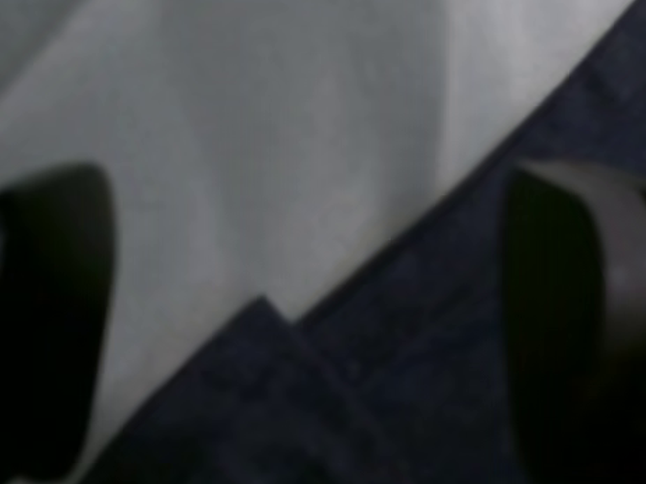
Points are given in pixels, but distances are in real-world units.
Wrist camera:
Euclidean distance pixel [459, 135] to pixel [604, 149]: 1.9 inches
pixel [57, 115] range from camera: 8.9 inches
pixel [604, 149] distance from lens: 9.7 inches
